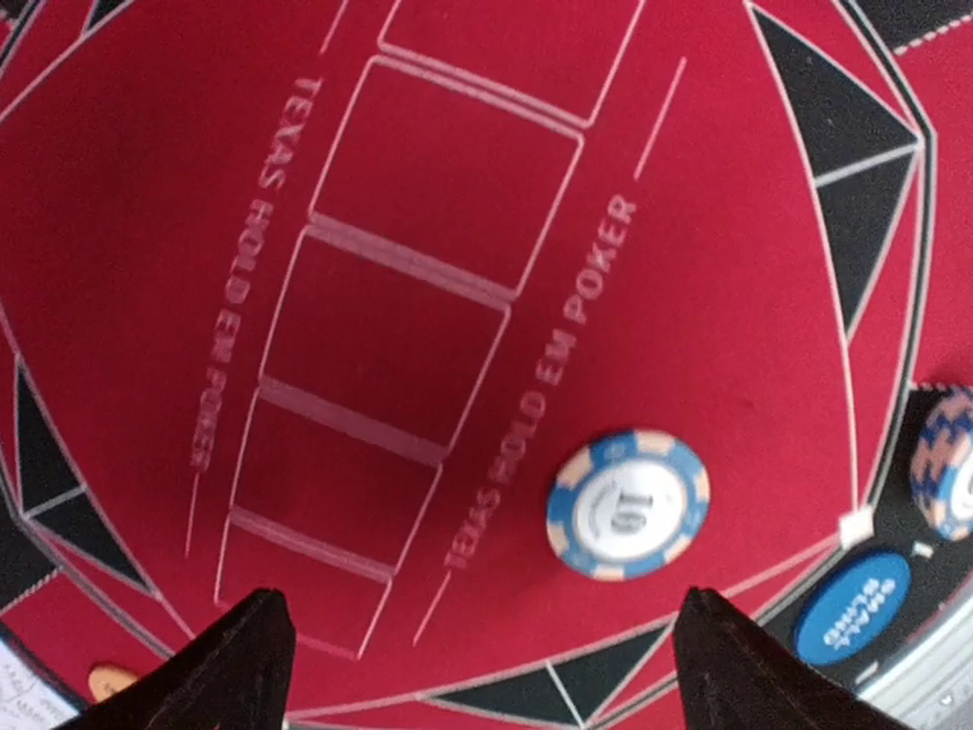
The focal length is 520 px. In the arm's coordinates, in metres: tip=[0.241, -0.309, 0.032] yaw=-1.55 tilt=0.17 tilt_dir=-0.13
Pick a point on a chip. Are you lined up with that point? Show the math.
Chip: at (630, 498)
Going straight down, the gripper lands at: (481, 545)
Error right in the image ≈ 0.034 m
Error up in the image ≈ 0.012 m
Image right, in the arm's axes = (cos(yaw), sin(yaw)) = (cos(-1.55), sin(-1.55)) = (0.021, -1.000)
Image up, in the arm's axes = (-sin(yaw), cos(yaw)) = (1.000, 0.021)
Move = error right * image right + error up * image up = 0.034 * (0.021, -1.000) + 0.012 * (1.000, 0.021) = (0.013, -0.034) m
Goal = tip + move = (0.241, -0.309) + (0.013, -0.034) = (0.254, -0.343) m
Length of the move = sqrt(0.013^2 + (-0.034)^2) = 0.036 m
Lined up (within 0.02 m)? 0.036 >= 0.02, so no
